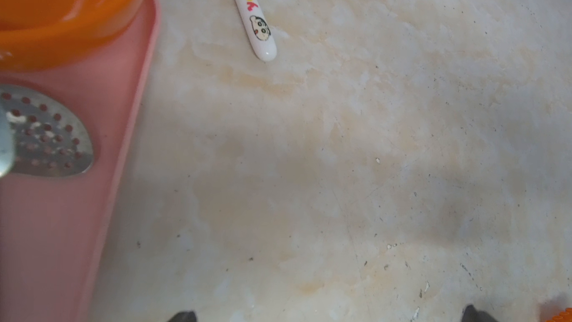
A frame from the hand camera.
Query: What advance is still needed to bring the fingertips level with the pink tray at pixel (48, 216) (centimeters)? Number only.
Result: 3.8
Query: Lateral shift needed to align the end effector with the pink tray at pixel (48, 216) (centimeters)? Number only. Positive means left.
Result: 12.2
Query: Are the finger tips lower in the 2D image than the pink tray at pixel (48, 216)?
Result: yes
